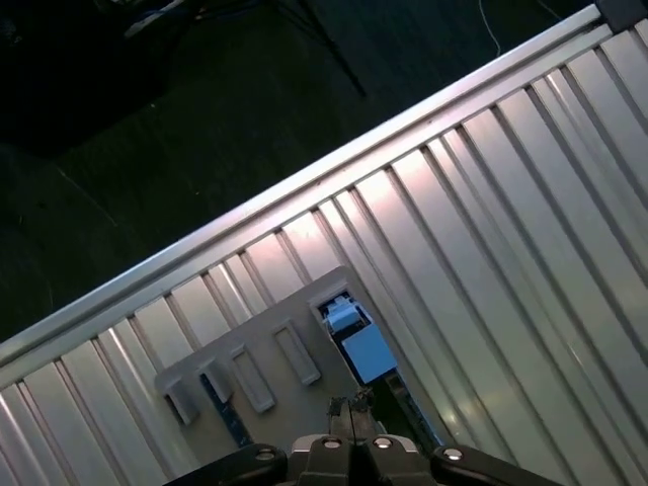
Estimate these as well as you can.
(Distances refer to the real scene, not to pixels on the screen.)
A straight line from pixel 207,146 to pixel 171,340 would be 94.5 cm long.
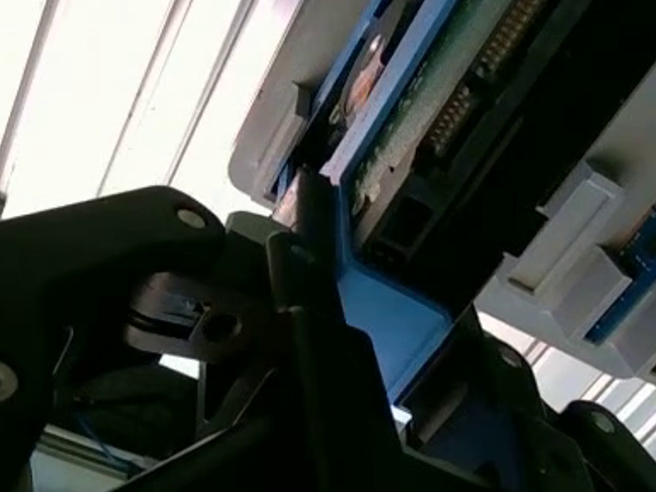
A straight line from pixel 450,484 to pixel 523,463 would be 1.2 cm long.
